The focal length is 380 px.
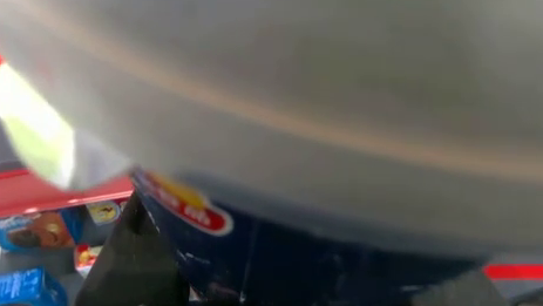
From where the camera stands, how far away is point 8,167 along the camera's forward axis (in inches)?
11.36

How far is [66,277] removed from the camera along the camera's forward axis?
1.999ft

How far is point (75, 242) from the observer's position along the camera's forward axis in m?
0.621

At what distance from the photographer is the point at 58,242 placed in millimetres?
620

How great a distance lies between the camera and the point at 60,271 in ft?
2.011

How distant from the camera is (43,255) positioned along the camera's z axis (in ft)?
2.043

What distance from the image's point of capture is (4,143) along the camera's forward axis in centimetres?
30.2

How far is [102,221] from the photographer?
65.1cm
